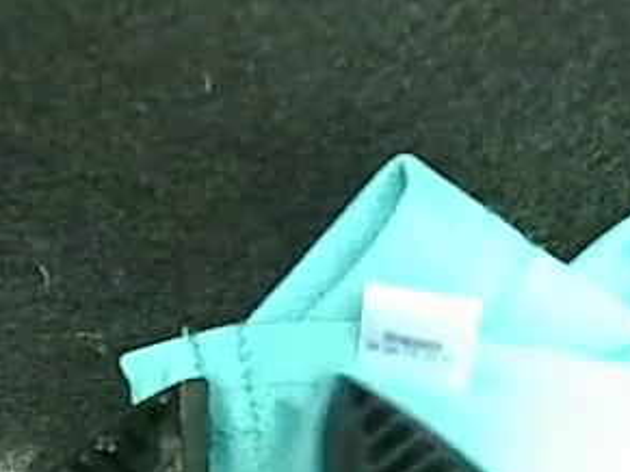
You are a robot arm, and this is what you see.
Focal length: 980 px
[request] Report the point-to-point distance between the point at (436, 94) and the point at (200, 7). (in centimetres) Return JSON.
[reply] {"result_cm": 3.0}
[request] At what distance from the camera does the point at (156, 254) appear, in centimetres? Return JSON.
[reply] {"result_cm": 12.5}
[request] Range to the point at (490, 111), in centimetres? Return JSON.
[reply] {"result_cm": 12.2}
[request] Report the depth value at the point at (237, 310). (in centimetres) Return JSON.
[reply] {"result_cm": 12.9}
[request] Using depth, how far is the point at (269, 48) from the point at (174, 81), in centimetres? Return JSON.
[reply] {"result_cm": 1.2}
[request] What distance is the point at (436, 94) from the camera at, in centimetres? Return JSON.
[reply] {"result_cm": 12.1}
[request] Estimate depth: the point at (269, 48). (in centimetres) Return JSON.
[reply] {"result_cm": 11.7}
